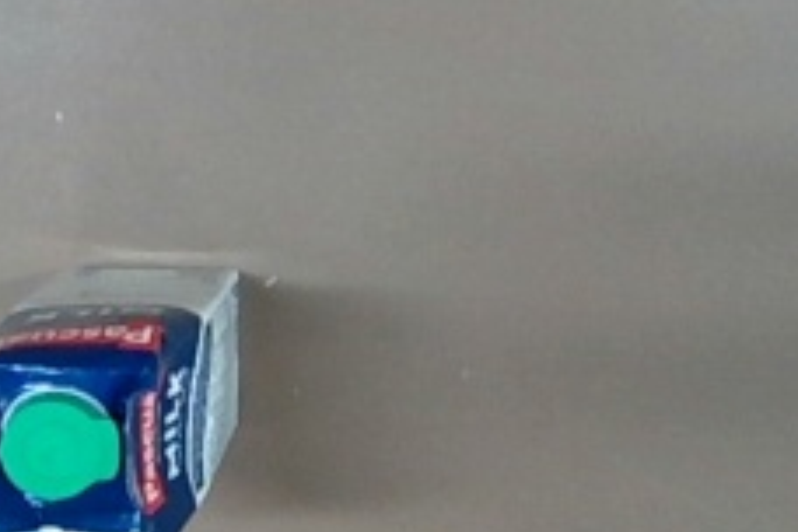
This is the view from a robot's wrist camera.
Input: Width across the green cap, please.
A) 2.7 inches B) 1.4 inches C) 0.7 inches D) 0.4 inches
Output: B
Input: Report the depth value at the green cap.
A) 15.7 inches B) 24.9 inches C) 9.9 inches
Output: A
